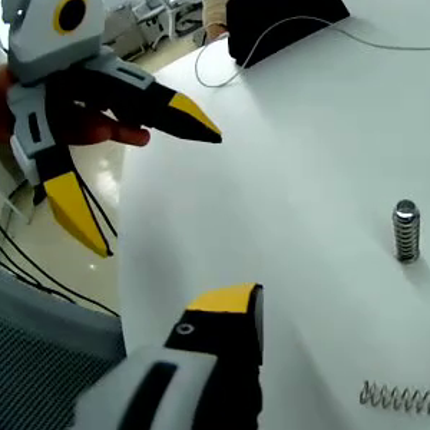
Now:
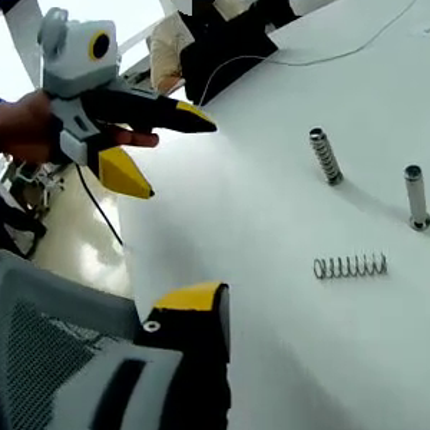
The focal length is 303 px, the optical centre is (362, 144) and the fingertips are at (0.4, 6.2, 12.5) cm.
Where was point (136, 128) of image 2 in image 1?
[122, 119]
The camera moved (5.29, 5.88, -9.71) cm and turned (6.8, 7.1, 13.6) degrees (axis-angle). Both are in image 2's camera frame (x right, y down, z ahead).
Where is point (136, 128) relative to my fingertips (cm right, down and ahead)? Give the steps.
Match in image 1: (122, 119)
Lens distortion: too large to triangulate
Estimated depth ≈ 24.1 cm
Right of the camera ≈ -22.6 cm
Down from the camera ≈ -1.6 cm
Offset = (right, down, depth) - fingertips = (-22.6, -1.6, 24.1) - (0.4, 6.2, 12.5) = (-23.0, -7.8, 11.6) cm
Between the fingers? no
